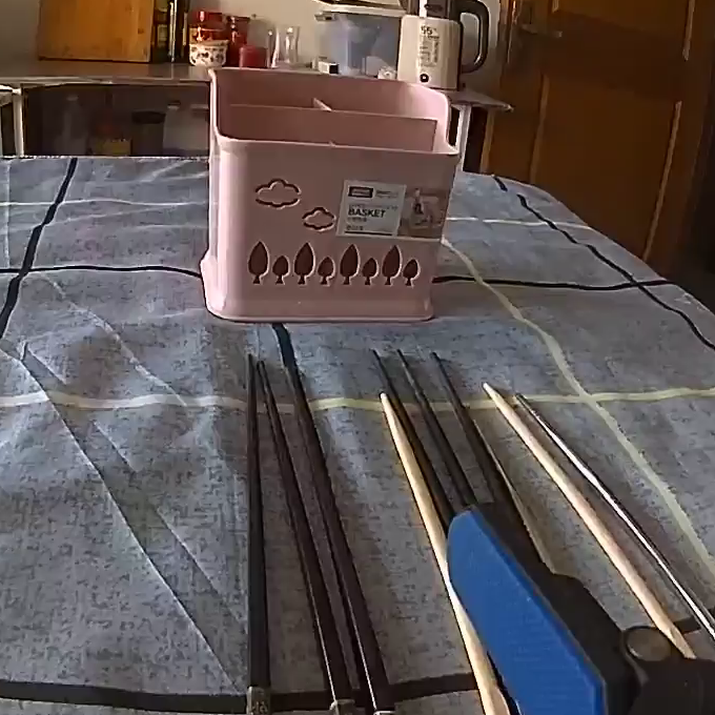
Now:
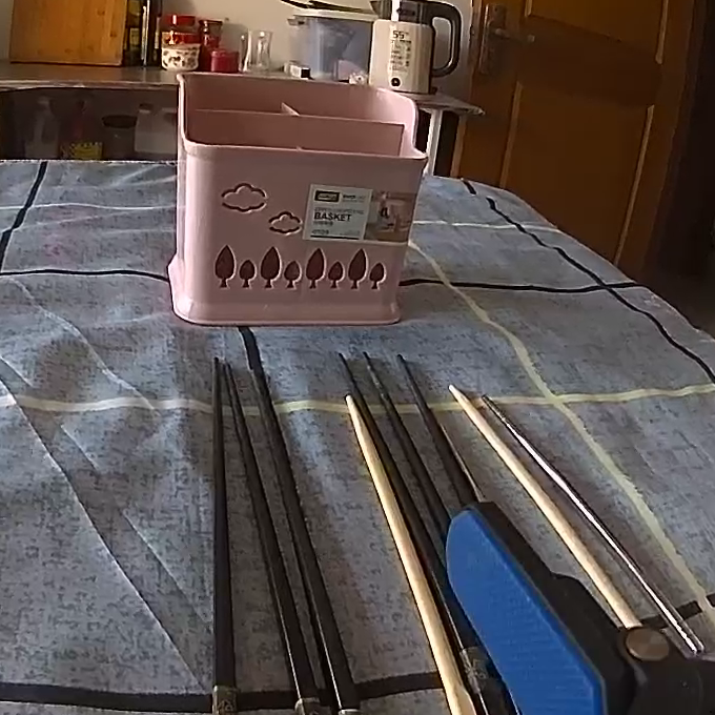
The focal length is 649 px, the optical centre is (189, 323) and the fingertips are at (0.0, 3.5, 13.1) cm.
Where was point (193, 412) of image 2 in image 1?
[228, 410]
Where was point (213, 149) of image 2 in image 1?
[246, 145]
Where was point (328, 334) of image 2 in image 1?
[362, 331]
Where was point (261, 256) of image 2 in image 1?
[295, 252]
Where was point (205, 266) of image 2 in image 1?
[238, 262]
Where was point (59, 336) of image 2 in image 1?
[91, 332]
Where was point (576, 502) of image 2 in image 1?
[610, 502]
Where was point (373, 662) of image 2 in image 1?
[408, 663]
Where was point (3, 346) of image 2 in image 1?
[35, 342]
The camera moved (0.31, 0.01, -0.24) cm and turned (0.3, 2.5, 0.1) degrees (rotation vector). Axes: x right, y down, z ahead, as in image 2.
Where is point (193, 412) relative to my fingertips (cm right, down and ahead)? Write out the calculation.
Same point in image 1: (228, 410)
Lens distortion: small
Without the rotation = (228, 410) rotated by (-0.3, -2.5, -0.1) degrees = (200, 413)
Parallax in x = 200 − 193 = 7 px, too small to triangulate
Depth by eye ≈ 30.6 cm
Right of the camera = (x − centre x) × depth / focal length = (193 − 189) × 30.6 / 649 = 0.2 cm
Down from the camera = (y − centre y) × depth / focal length = (412 − 323) × 30.6 / 649 = 4.2 cm
Offset = (right, down, depth) − fingertips = (0.2, 4.2, 30.6) − (0.0, 3.5, 13.1) = (0.2, 0.7, 17.5) cm
Between the fingers? no
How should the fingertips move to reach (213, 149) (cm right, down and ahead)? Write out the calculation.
Same point in image 1: (246, 145)
Lens distortion: small
Without the rotation = (246, 145) rotated by (-0.3, -2.5, -0.1) degrees = (217, 149)
Parallax in x = 217 − 213 = 4 px, too small to triangulate
Depth by eye ≈ 34.6 cm
Right of the camera ≈ 1.4 cm
Down from the camera ≈ -9.5 cm
Offset = (right, down, depth) − fingertips = (1.4, -9.5, 34.6) − (0.0, 3.5, 13.1) = (1.4, -13.0, 21.5) cm
Between the fingers? no
